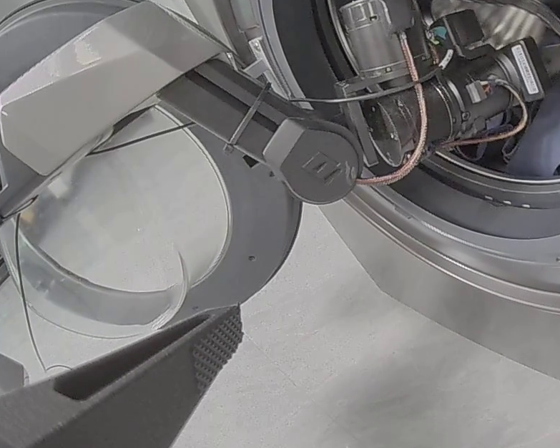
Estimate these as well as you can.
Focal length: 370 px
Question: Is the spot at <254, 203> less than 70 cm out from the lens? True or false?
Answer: true

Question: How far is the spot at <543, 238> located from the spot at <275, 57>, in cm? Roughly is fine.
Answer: About 28 cm apart.

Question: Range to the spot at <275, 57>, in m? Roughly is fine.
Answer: The spot at <275, 57> sits about 0.33 m away.

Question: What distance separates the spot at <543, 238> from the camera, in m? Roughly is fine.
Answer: About 0.23 m.

